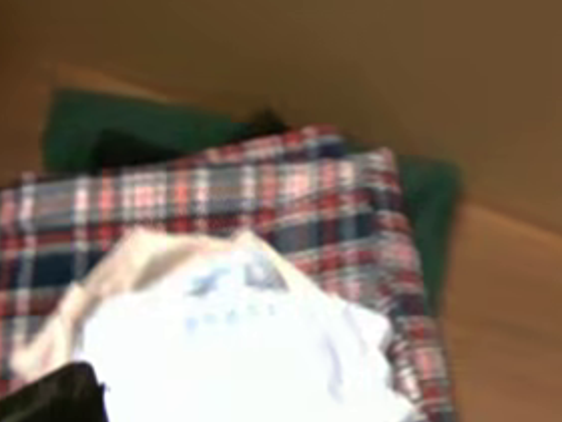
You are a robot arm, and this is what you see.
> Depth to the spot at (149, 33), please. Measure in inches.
19.6 inches.
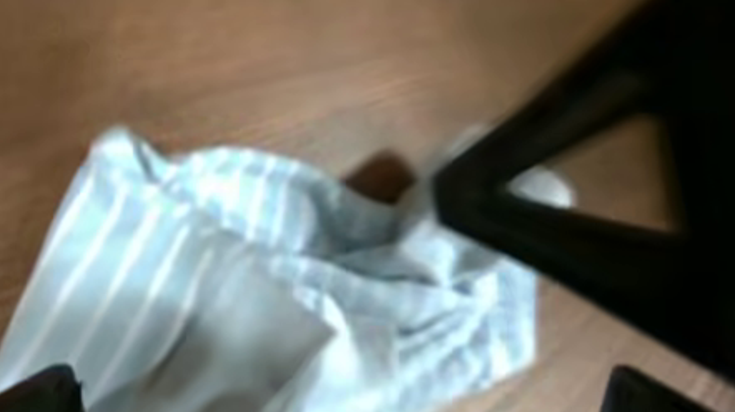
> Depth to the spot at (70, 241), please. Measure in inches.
5.9 inches.
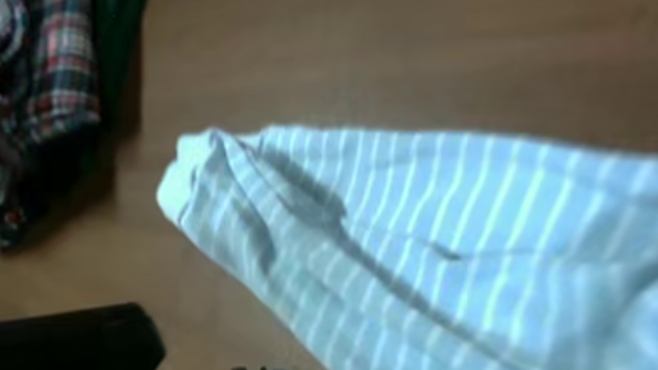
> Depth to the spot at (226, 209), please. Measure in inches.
9.2 inches.
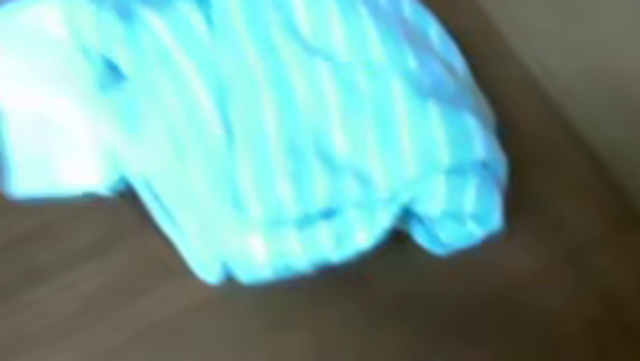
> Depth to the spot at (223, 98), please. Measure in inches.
8.5 inches.
